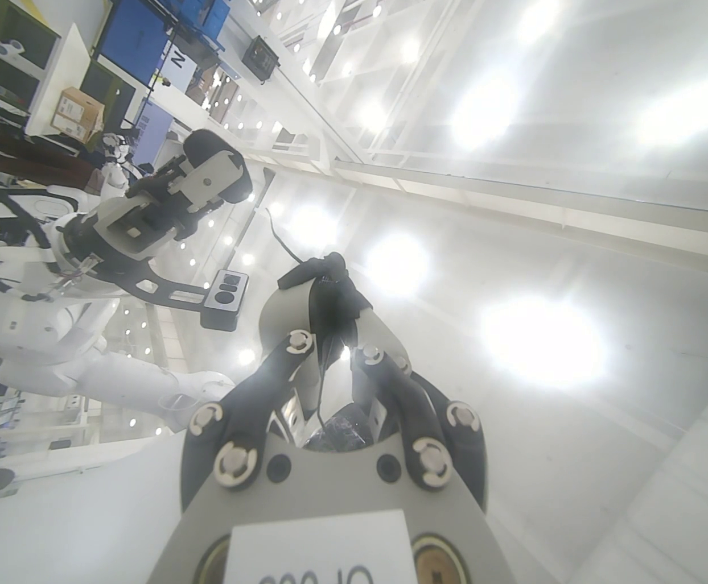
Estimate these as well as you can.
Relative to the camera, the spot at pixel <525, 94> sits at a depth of 2.7 m.
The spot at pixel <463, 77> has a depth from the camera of 3.0 m.
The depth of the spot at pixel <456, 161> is 2.8 m.
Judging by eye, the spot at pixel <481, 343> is 2.3 m from the camera.
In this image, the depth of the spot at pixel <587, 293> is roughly 2.0 m.
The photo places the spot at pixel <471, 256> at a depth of 2.6 m.
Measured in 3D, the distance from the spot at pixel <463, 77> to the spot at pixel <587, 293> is 2.8 m.
